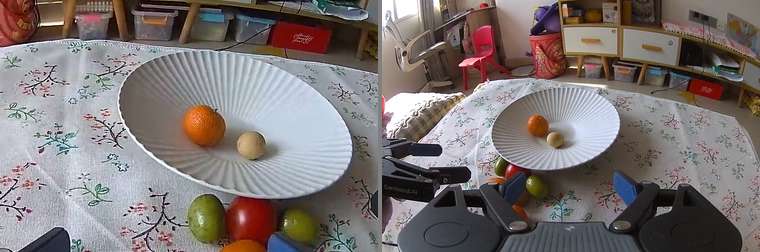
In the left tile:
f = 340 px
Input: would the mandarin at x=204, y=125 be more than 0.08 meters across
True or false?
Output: false
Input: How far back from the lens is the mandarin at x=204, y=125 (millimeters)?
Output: 269
